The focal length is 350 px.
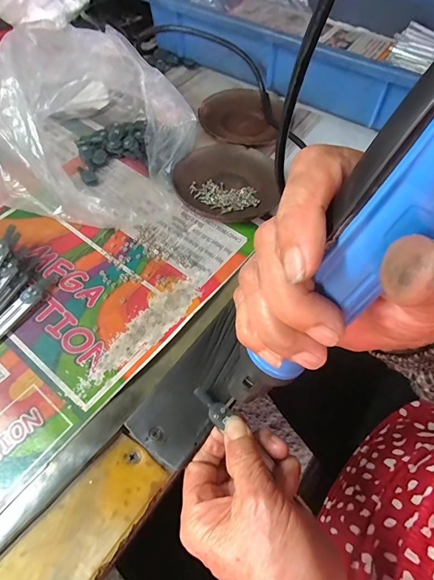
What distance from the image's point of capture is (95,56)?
0.371 m

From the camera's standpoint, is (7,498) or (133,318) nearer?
(7,498)

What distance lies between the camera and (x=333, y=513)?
12.35 inches

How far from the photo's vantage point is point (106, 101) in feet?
1.470

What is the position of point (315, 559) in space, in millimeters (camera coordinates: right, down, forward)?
(48, 132, 172)

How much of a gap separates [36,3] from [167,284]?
0.446 metres

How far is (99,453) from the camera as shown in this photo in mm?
237

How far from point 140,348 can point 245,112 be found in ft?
1.087

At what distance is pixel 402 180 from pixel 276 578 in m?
0.183

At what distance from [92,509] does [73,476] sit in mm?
24

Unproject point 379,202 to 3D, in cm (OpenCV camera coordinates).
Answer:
(5.0, -2.7, 10.8)

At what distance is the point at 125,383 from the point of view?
0.855ft

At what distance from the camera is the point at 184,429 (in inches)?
9.53

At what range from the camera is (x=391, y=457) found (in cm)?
31.2

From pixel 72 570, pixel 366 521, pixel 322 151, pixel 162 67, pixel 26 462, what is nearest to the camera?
pixel 322 151

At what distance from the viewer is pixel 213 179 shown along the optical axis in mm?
382

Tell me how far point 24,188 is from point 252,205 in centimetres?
21.9

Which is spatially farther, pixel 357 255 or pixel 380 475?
pixel 380 475

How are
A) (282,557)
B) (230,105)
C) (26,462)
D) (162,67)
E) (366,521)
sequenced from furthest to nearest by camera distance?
(162,67) > (230,105) > (366,521) > (26,462) > (282,557)

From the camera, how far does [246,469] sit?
203 millimetres

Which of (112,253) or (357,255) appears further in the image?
(112,253)

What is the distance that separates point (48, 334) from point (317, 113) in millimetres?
428

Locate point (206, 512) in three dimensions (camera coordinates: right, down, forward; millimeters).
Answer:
(-6, 127, 199)
